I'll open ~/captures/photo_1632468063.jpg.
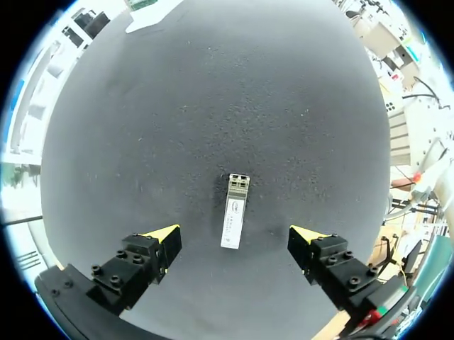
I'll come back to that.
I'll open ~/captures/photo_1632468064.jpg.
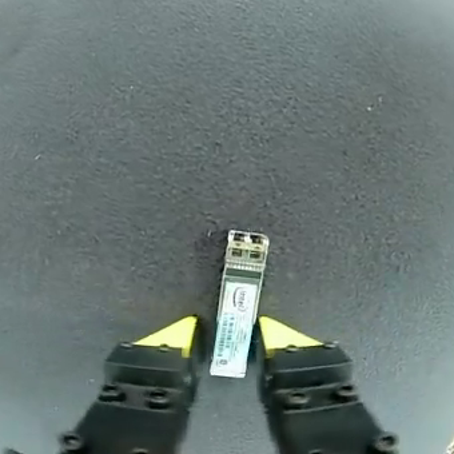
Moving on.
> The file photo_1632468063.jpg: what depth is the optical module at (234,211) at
approx. 10.3 cm
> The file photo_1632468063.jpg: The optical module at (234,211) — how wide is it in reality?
approx. 1.4 cm
